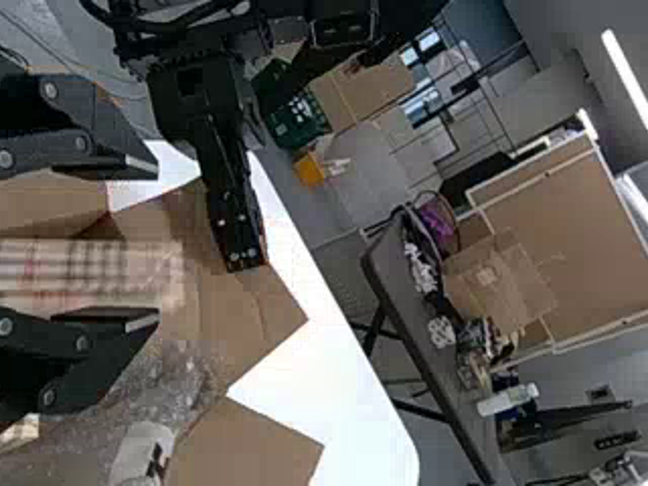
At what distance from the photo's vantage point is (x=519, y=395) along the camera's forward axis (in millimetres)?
1386

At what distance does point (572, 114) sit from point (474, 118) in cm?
120.5

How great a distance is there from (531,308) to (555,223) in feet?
5.520

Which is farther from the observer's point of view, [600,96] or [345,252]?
[600,96]

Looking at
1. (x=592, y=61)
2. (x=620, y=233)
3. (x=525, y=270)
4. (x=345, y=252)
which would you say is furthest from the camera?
(x=592, y=61)

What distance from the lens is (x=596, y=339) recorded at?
3.237 metres

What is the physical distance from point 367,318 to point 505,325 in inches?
23.81

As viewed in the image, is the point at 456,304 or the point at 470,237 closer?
the point at 456,304

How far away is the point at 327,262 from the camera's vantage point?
1936 millimetres

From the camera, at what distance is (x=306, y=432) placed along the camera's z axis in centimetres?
52.6

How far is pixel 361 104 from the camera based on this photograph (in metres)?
2.969

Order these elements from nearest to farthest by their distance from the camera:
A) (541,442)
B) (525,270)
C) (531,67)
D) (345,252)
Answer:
1. (525,270)
2. (345,252)
3. (541,442)
4. (531,67)

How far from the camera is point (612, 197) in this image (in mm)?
2899

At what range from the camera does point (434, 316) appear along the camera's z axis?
1.426 metres

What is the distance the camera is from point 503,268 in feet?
5.283

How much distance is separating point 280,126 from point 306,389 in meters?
2.602

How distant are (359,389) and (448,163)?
234.44 inches

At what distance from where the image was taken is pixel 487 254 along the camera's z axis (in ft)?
5.367

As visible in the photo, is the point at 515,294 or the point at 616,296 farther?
the point at 616,296

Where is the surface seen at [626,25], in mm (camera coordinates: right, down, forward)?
(2672, -1925, 3748)

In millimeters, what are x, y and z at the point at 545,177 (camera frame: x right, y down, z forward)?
(1548, -460, 3003)

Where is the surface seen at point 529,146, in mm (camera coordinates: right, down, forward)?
(2508, -1175, 5255)

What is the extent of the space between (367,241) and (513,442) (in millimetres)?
3294
